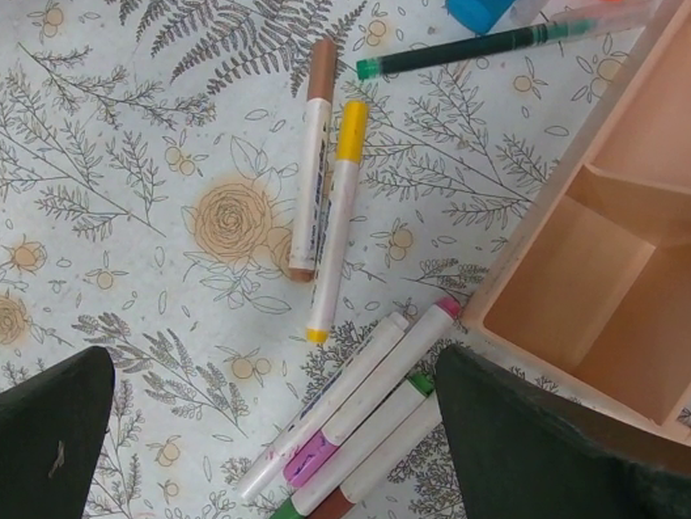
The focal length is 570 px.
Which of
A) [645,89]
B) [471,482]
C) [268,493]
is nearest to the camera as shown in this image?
[471,482]

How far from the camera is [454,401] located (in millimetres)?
137

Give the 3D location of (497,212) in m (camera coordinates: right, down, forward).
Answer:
(0.076, -0.023, 0.297)

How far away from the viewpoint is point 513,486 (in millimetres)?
103

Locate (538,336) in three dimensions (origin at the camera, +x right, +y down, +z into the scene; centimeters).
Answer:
(9.4, 3.8, 28.9)

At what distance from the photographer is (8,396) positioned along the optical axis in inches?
3.88

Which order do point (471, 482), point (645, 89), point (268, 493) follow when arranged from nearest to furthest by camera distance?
point (471, 482)
point (645, 89)
point (268, 493)

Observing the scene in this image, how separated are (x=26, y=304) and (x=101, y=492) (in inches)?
4.39

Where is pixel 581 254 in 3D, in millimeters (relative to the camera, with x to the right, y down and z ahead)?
(114, -2, 290)

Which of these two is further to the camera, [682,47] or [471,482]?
[682,47]

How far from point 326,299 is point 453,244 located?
70 mm

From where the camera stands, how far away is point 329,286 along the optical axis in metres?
0.284

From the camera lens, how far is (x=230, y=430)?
11.46 inches

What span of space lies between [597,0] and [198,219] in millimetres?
227

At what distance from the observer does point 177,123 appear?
0.984 feet

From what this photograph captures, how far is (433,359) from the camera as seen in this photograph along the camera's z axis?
29.0cm

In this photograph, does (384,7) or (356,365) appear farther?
(384,7)

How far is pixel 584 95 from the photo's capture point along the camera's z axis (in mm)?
300

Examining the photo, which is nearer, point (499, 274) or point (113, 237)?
point (499, 274)

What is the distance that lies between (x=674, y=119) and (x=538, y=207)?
0.067 metres

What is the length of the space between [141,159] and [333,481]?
197 millimetres

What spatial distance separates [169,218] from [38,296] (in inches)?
3.41

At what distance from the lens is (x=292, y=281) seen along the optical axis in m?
0.295
